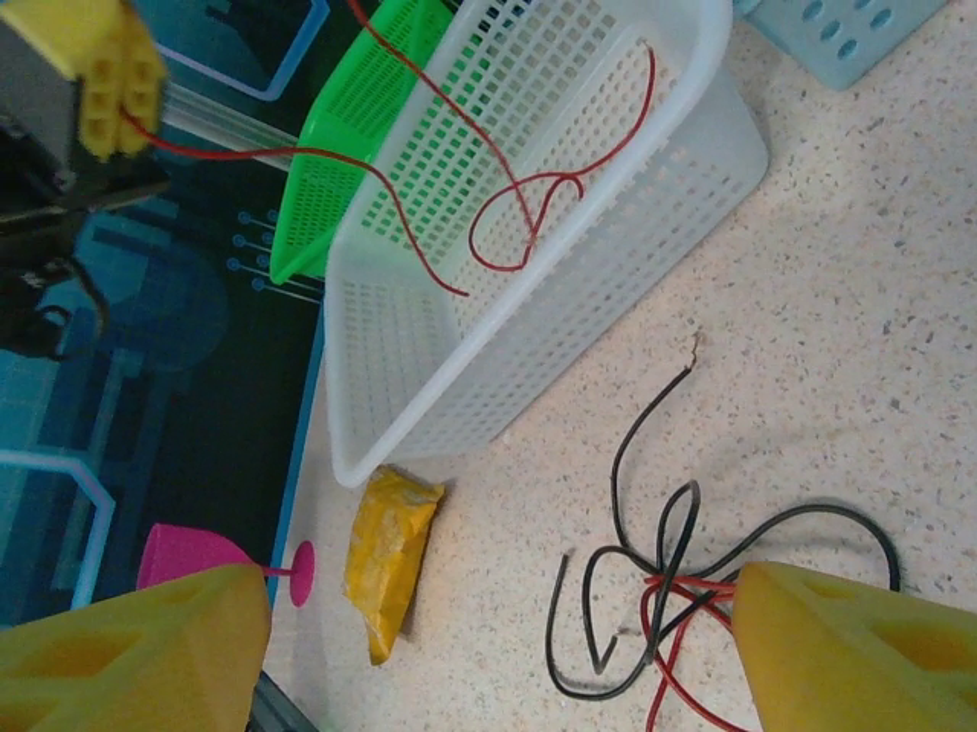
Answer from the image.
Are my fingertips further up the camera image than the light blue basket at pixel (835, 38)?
No

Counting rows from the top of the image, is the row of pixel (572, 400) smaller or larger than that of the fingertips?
Smaller

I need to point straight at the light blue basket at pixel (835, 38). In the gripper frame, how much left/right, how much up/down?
Right 14.4 cm, then up 8.8 cm

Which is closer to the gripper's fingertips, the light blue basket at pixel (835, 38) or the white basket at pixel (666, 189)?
The white basket

